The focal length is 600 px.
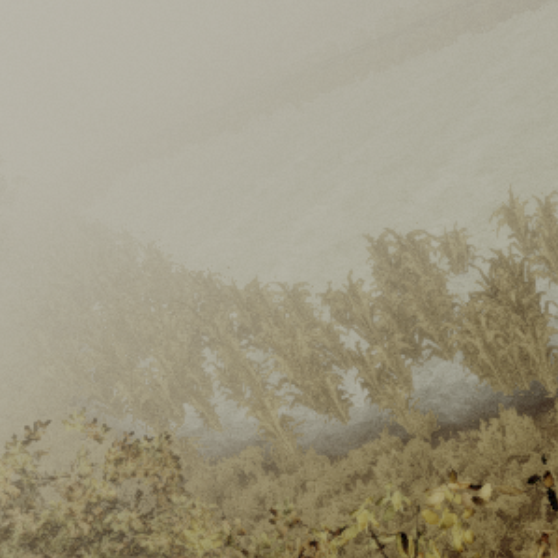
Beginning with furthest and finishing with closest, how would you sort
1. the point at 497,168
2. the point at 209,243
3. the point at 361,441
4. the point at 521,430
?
the point at 209,243 > the point at 497,168 > the point at 361,441 > the point at 521,430

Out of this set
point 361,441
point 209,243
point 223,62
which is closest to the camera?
point 361,441

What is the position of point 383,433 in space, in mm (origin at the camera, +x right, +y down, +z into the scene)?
(1809, 2609, 9887)

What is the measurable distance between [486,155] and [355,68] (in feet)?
65.9

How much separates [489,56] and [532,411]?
960 inches

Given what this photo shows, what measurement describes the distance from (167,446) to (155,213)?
92.2ft

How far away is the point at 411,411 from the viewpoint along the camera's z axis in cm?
991

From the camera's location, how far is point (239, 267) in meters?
22.2

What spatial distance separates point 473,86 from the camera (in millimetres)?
25857

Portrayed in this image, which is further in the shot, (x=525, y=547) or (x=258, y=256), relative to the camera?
(x=258, y=256)

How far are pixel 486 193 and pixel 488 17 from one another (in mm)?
17824

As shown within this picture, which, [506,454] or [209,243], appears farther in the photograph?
[209,243]

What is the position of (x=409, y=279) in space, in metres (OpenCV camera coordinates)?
(2.94, 0.00, 12.86)

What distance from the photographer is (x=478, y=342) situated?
9.10m

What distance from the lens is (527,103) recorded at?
21.0 meters

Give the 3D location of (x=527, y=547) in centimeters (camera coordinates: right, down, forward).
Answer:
(316, 341, 712)

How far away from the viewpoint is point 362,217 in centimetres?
2023

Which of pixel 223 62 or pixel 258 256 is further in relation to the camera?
pixel 223 62

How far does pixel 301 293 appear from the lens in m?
14.6

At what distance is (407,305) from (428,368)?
4.74 feet
